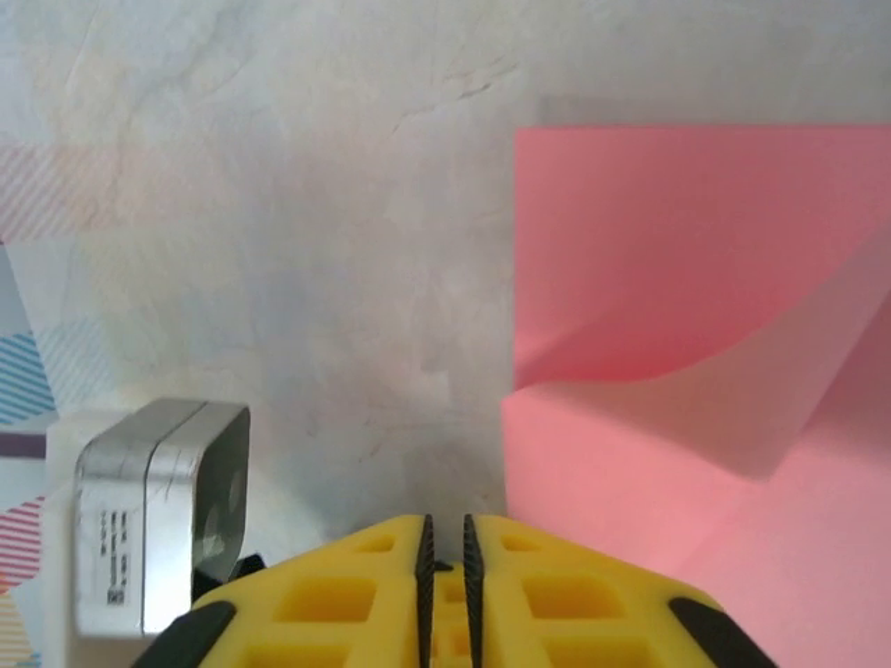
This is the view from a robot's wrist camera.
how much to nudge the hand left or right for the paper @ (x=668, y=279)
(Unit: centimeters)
That's 4.3 centimeters right.
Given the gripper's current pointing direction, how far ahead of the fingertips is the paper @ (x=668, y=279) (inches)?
1.3 inches from the fingertips.
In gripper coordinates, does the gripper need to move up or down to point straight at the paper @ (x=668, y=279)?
It's up in the gripper's frame.
